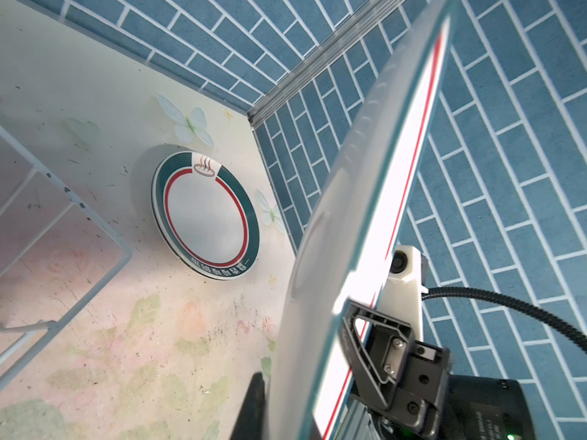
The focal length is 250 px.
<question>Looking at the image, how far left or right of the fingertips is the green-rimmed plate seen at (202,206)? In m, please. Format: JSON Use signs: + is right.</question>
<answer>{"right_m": -0.112}</answer>
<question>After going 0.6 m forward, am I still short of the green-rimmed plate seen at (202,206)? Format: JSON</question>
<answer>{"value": false}</answer>
